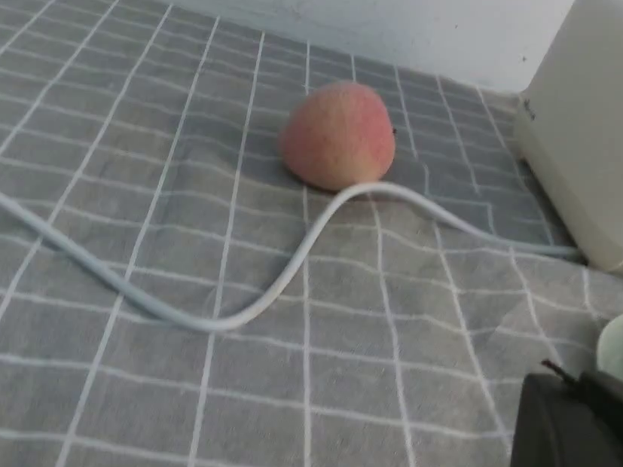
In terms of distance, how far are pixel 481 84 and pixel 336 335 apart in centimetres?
50.8

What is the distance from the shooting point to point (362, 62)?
0.726 m

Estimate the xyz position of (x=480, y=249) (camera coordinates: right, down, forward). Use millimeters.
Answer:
(112, 11, 450)

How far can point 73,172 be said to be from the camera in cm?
39.7

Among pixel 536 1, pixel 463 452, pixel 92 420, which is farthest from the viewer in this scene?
pixel 536 1

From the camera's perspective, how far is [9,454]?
0.789 feet

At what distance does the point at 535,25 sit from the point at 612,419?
0.708 m

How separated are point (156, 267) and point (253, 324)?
0.061 metres

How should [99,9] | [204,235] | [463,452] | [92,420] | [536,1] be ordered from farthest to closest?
[536,1]
[99,9]
[204,235]
[463,452]
[92,420]

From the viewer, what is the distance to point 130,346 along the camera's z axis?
0.984ft

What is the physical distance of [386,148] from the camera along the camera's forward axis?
449mm

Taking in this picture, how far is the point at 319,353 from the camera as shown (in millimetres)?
332

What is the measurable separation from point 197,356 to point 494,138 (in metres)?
0.421

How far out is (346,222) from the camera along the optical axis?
0.438 metres

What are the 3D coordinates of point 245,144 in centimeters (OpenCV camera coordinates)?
(-4.7, -6.4, 49.1)

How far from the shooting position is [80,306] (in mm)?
311

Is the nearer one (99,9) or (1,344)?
(1,344)

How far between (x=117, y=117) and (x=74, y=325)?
0.676 ft

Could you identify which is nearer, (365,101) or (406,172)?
(365,101)

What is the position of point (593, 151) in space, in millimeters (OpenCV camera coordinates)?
(196, -57, 478)

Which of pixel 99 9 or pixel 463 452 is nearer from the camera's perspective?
pixel 463 452

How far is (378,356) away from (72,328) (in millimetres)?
147

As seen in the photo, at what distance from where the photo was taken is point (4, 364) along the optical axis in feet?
0.891
